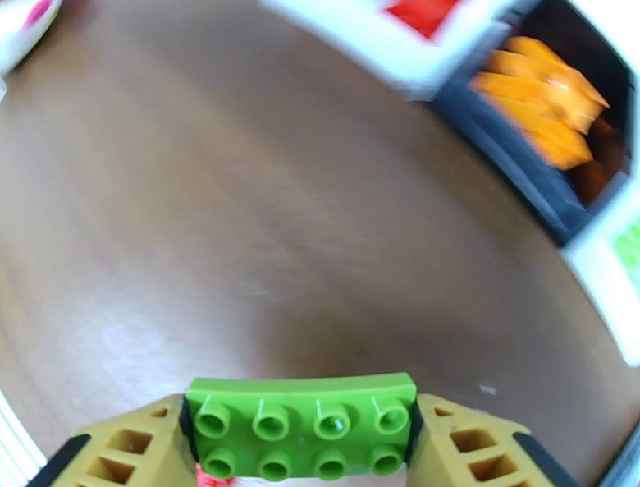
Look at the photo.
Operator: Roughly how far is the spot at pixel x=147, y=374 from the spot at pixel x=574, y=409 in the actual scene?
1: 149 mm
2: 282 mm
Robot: 2: 282 mm
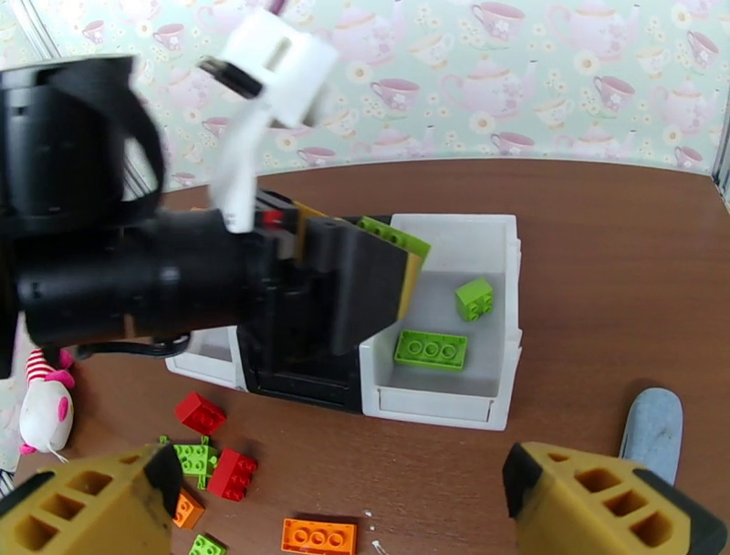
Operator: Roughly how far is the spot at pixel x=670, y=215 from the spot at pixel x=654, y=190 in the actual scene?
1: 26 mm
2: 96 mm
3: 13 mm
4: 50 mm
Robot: 4: 50 mm
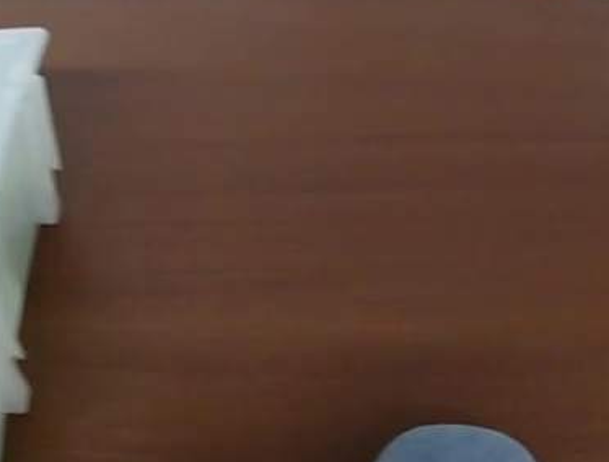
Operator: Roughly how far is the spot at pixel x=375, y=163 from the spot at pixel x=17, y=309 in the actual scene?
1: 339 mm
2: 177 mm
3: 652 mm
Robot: 2: 177 mm
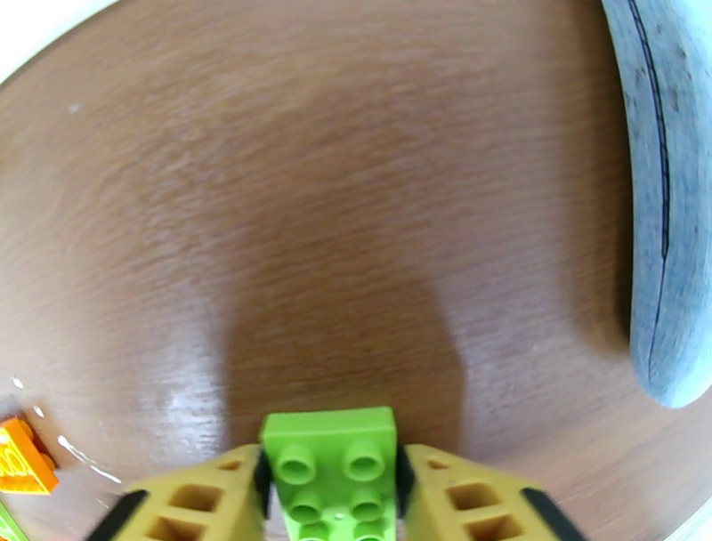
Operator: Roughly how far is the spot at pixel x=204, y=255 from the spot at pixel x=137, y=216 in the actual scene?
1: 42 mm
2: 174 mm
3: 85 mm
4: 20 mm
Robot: 4: 20 mm
